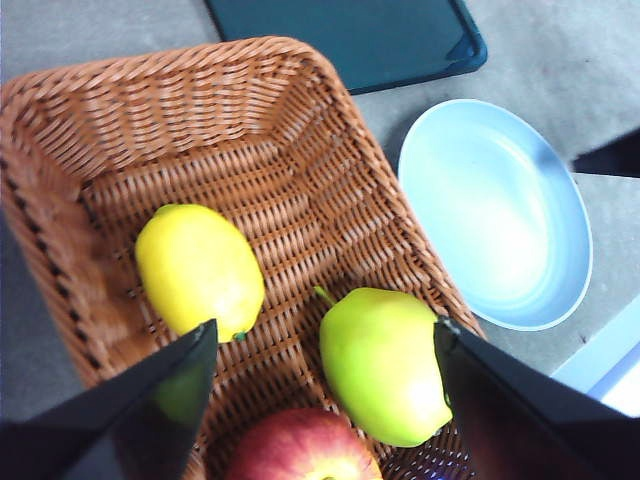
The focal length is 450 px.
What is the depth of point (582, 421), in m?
0.076
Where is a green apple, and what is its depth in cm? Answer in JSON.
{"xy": [382, 365], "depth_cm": 23.4}
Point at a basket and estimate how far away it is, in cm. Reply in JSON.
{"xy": [301, 131], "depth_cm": 31.3}
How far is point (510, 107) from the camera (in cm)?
46.4
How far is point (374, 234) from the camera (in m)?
0.296
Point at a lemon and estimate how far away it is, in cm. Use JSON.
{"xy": [198, 271], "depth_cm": 21.8}
